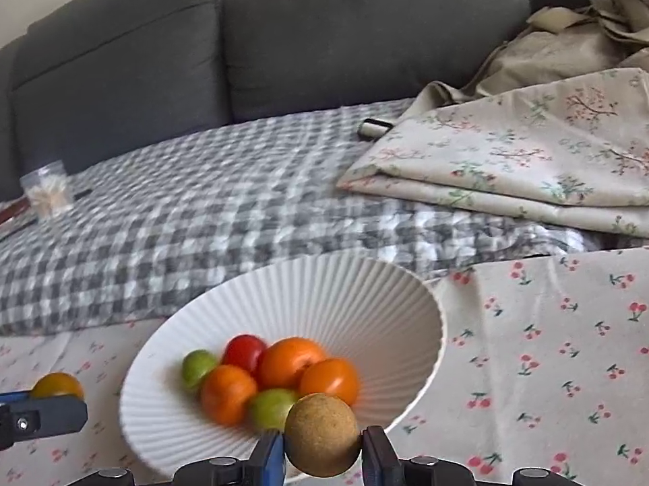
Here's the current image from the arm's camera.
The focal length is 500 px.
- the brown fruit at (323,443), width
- The true width of the brown fruit at (323,443) is 2.0 centimetres.
